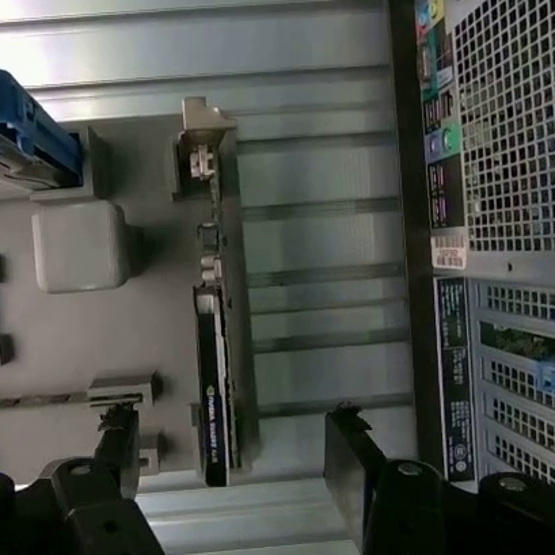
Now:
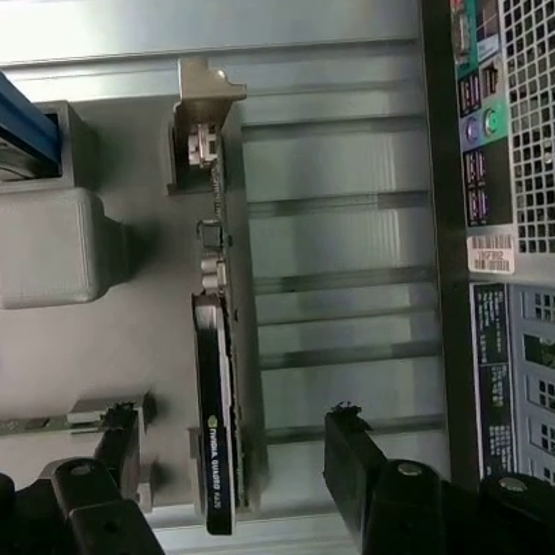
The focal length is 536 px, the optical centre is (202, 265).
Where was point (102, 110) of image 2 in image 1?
[115, 129]
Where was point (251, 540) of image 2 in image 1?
[246, 502]
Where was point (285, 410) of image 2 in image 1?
[275, 388]
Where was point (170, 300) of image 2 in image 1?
[174, 291]
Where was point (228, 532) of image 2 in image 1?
[223, 484]
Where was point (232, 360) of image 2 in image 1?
[227, 339]
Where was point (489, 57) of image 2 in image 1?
[446, 85]
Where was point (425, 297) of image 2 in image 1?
[396, 290]
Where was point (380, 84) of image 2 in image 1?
[357, 105]
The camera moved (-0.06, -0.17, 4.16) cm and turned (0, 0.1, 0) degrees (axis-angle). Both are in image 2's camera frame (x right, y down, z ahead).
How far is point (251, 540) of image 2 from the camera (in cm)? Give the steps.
Same point in image 1: (246, 502)
Lens distortion: small
Corrected for the turn = (246, 502) rotated by (0, -0.1, 0) degrees = (245, 502)
Disparity in y = 502 - 540 = -38 px
Pixels from centre = 502 - 265 = 237 px
Depth = (focal length * move down - pixels from centre * move ahead) / disparity = (536 * (-0.17) - 237 * 4.16) / (-38) = (-91.12 - 985.92) / (-38) = -1077.04 / (-38) = 28.3 cm
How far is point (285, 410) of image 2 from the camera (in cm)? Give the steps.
Same point in image 1: (275, 388)
Lens distortion: small
Corrected for the turn = (275, 388) rotated by (0, -0.1, 0) degrees = (274, 388)
Disparity in y = 388 - 410 = -22 px
Pixels from centre = 388 - 265 = 123 px
Depth = (focal length * move down - pixels from centre * move ahead) / disparity = (536 * (-0.17) - 123 * 4.16) / (-22) = (-91.12 - 511.68) / (-22) = -602.8 / (-22) = 27.4 cm
